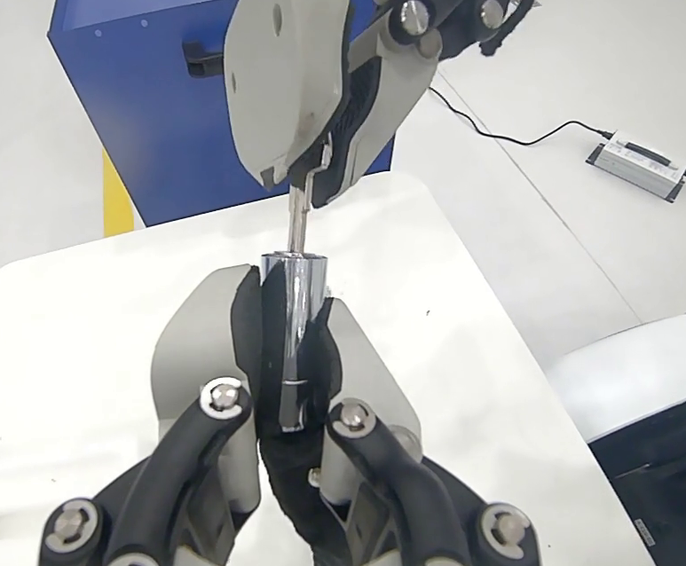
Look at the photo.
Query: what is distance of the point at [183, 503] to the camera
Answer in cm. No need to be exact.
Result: 7
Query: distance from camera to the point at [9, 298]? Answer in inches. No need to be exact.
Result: 19
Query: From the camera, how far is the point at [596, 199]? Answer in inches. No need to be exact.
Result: 58
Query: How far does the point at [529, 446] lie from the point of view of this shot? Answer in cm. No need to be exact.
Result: 40
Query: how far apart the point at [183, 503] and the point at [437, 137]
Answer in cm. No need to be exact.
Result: 171
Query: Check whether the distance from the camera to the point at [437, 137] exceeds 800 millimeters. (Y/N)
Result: Y
